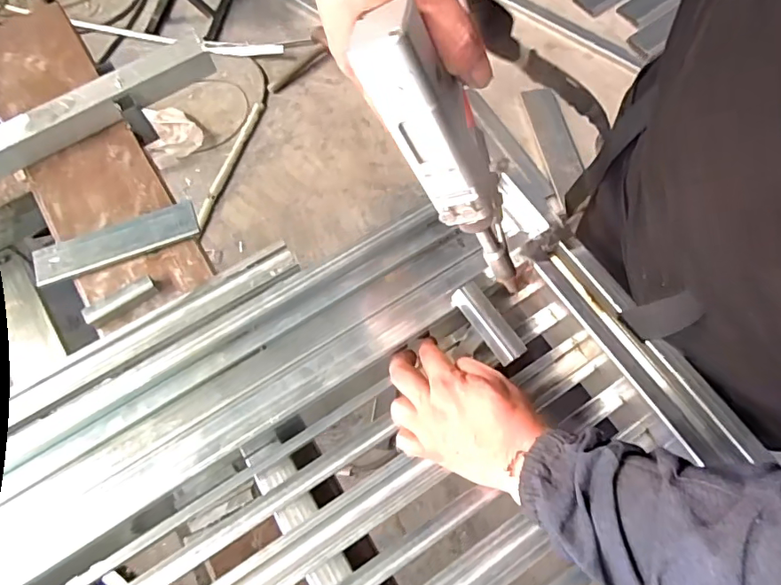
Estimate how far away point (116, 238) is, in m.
0.629
